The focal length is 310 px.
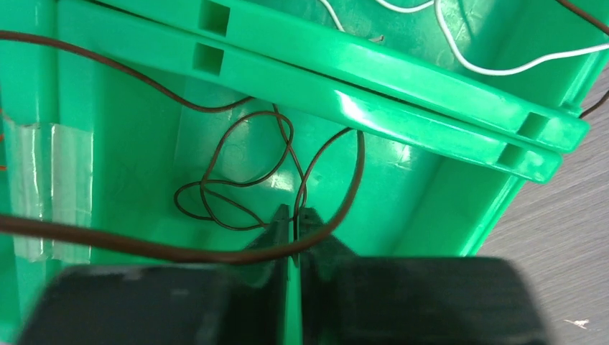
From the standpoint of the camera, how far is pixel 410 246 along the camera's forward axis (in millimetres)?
186

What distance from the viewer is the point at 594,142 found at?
177 millimetres

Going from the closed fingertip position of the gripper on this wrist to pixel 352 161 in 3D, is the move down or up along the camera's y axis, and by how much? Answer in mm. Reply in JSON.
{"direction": "up", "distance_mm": 25}

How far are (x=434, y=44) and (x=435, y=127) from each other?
0.083 m

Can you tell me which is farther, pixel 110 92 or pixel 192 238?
pixel 192 238

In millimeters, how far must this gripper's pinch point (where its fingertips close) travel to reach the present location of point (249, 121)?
52

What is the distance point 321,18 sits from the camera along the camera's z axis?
14.0cm

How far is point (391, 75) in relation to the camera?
79mm

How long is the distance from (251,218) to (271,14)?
13.1cm

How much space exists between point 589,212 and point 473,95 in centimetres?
18.7

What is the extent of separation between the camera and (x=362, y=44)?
76mm

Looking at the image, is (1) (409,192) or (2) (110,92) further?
(1) (409,192)

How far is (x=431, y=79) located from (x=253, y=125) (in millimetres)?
101

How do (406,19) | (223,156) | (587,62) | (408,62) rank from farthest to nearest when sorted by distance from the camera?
(223,156)
(406,19)
(587,62)
(408,62)

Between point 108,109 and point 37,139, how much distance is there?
0.73 inches

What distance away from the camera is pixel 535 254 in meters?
0.211

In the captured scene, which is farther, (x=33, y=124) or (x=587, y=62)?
(x=587, y=62)

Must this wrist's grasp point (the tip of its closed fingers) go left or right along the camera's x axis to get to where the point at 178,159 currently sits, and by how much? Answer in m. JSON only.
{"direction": "left", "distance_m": 0.064}

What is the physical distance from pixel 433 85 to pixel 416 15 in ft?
0.265

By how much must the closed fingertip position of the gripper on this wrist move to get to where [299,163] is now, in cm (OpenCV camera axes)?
(0.1, -2.4, 2.2)

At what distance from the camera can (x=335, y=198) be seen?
7.15 inches

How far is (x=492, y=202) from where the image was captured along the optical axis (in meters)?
0.139

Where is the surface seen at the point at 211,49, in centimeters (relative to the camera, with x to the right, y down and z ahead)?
(-2.3, -3.1, 7.6)

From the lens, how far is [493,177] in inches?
5.53

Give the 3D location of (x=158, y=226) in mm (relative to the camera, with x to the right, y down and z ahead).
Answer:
(-81, 30, 172)

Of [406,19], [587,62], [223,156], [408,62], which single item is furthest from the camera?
[223,156]

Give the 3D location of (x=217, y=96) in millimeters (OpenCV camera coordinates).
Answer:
(-43, -38, 154)
